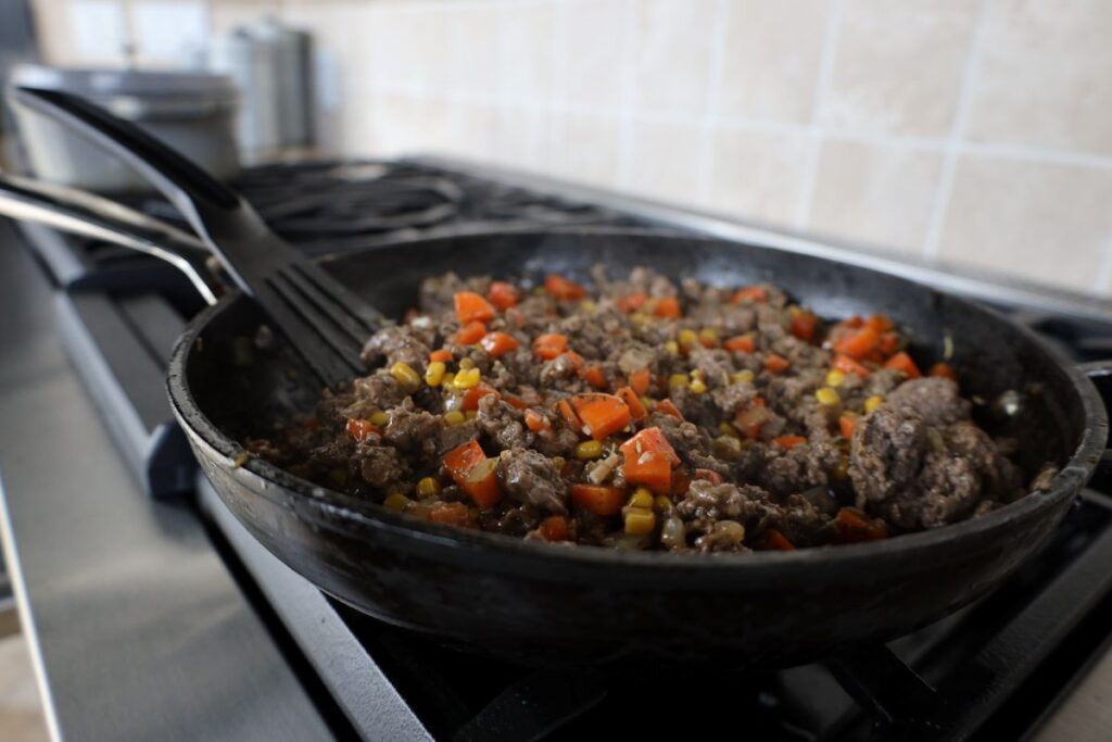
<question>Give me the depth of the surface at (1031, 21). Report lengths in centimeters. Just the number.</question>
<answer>46.6</answer>
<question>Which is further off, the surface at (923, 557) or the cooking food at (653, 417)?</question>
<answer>cooking food at (653, 417)</answer>
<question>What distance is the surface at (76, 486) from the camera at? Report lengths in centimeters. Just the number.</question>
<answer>34.9</answer>
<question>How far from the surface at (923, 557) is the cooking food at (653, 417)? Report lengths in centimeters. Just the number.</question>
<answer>10.9</answer>
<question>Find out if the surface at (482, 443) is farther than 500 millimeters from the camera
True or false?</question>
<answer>False</answer>
